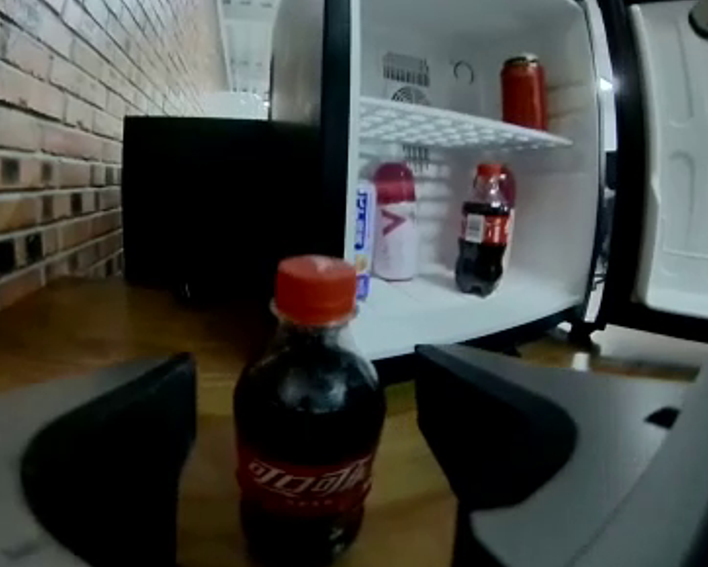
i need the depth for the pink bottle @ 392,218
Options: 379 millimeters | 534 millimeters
379 millimeters
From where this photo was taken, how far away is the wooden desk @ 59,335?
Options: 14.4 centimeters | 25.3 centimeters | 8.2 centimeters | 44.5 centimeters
25.3 centimeters
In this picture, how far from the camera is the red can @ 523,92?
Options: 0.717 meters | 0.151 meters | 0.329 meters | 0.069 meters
0.329 meters
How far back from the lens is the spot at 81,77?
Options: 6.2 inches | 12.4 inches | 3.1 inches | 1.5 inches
12.4 inches
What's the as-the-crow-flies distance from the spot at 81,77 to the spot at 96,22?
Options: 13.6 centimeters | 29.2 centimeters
13.6 centimeters
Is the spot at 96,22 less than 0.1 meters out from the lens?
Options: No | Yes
No
